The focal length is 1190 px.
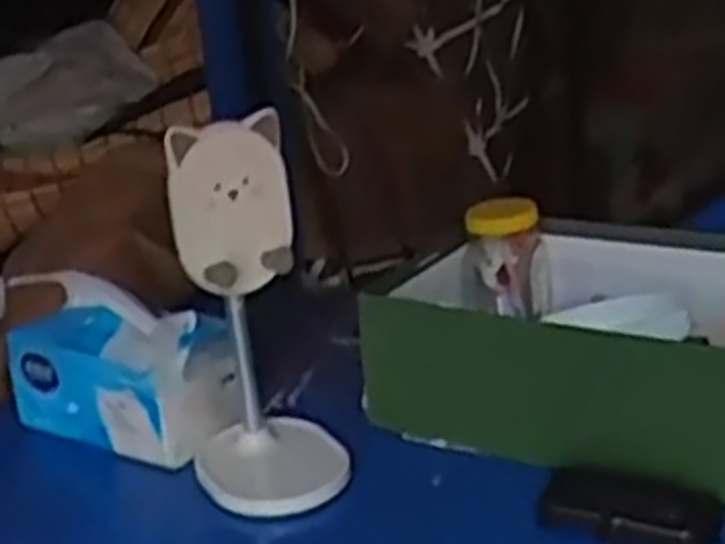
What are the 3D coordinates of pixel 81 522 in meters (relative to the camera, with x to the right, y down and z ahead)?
(-0.204, 0.181, 0.857)

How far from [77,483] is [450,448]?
0.924ft

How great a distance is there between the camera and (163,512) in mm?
830

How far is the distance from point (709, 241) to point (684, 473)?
0.179m

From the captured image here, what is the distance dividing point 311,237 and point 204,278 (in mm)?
598

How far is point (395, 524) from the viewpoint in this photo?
0.784 meters

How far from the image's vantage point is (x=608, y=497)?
724mm

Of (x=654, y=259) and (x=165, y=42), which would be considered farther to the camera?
(x=165, y=42)

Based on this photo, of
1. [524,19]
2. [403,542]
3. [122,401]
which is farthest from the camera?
[524,19]

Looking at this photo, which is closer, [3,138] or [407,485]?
[407,485]

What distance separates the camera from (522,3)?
81.08 inches

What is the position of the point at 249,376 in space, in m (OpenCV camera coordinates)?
(-0.081, 0.075, 0.855)

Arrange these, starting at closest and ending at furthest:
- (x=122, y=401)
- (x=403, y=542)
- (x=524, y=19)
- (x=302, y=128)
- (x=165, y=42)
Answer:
(x=403, y=542) → (x=122, y=401) → (x=302, y=128) → (x=165, y=42) → (x=524, y=19)

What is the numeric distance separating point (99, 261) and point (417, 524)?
476 millimetres

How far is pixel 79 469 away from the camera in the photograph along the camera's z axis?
898mm

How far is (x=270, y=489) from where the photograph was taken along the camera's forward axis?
0.808 meters

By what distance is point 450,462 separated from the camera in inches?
32.51

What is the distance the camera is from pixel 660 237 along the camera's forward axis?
924 mm

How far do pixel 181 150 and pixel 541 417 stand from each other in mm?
314

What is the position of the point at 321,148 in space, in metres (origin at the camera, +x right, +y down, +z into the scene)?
(-0.049, -0.146, 1.417)

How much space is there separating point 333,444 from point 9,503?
0.258 meters

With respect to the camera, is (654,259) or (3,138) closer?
(654,259)

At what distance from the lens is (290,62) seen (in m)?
1.339
